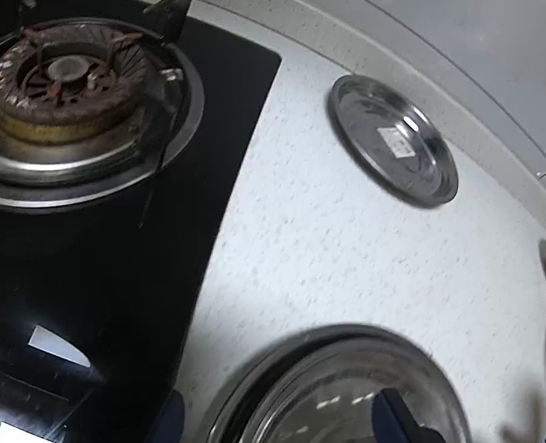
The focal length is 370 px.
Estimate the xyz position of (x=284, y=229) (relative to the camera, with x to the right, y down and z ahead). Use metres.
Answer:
(0.008, 0.005, 0.250)

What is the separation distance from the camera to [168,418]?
0.091m

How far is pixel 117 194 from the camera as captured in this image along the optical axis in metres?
0.204

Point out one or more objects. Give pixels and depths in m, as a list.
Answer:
- black gas hob (57, 277): 0.166 m
- speckled white countertop (344, 265): 0.259 m

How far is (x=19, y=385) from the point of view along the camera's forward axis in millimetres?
131

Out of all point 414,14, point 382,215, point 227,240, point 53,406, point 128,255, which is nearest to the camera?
point 53,406

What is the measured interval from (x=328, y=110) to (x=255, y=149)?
4.43 inches

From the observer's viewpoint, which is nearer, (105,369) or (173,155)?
(105,369)

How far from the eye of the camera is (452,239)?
34.3 cm

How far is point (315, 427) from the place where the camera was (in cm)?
18.0

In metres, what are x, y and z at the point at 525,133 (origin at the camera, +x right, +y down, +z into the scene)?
(0.346, -0.142, 0.418)

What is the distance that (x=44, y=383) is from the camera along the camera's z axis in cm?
13.8

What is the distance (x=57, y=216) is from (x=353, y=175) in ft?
0.762

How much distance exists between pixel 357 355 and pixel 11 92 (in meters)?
0.273

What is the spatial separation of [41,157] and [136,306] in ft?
0.354

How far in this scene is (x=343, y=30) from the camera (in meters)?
0.378

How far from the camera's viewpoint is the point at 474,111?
42.2cm

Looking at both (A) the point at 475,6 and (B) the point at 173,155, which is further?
(A) the point at 475,6
